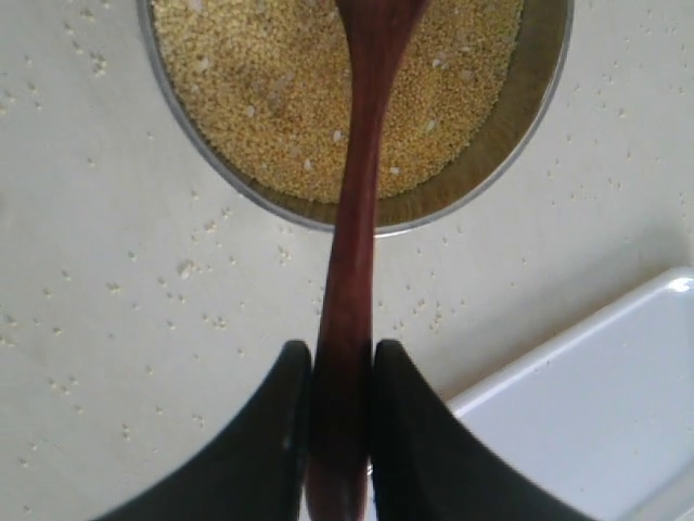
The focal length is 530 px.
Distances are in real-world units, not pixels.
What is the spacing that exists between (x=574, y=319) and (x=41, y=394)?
0.882 feet

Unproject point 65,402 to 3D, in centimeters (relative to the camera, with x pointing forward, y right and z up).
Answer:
(21.6, -11.1, -6.6)

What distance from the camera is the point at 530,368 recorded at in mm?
298

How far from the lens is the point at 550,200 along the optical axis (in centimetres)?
28.1

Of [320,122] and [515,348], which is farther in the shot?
[515,348]

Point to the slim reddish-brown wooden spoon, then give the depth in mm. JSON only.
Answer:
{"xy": [354, 216], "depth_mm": 111}

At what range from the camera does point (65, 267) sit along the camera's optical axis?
20.3cm

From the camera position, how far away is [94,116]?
19.4cm

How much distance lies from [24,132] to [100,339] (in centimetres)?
8.2

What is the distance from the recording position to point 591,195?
0.291m

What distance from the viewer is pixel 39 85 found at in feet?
0.610

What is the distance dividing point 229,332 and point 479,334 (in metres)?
0.134

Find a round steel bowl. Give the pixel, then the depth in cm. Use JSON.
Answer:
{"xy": [539, 92], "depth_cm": 18.6}

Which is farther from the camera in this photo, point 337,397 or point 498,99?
point 498,99

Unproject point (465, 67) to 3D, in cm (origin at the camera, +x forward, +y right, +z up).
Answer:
(19.6, 4.4, 6.2)

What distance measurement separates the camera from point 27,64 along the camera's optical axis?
18.3 cm

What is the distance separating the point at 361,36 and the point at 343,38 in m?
0.066

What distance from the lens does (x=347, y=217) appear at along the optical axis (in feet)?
0.364

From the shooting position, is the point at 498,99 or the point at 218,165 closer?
the point at 218,165
